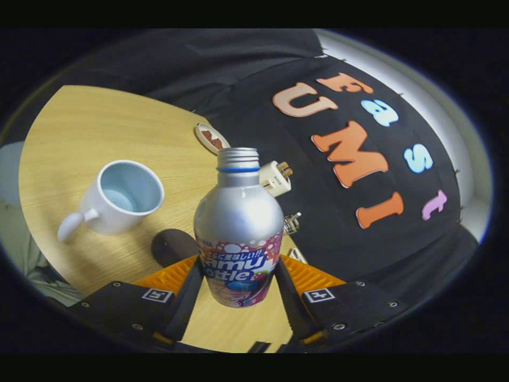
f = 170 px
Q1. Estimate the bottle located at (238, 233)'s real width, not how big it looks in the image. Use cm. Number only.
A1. 6

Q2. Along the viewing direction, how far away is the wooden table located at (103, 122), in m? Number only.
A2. 0.25

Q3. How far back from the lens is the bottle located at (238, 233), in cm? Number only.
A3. 10

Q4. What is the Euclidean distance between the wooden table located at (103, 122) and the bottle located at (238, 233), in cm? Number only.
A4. 39

